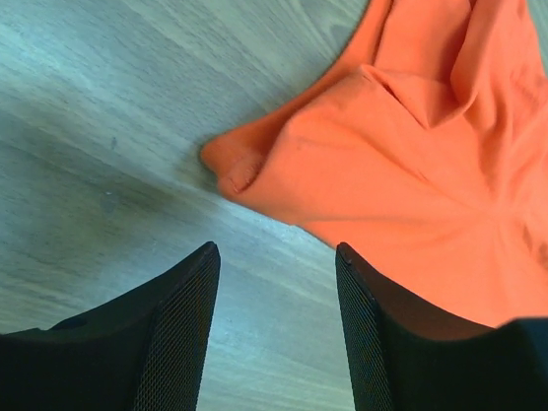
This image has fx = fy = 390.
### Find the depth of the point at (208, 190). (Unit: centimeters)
18.0 centimeters, roughly.

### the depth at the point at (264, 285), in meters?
Looks like 0.207 meters.

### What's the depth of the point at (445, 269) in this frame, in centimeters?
26.8 centimeters from the camera.

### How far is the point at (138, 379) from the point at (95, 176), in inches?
approx 4.1 inches

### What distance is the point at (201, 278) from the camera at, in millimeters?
The point at (201, 278) sits about 119 millimeters away.

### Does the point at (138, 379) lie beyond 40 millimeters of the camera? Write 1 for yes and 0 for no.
1

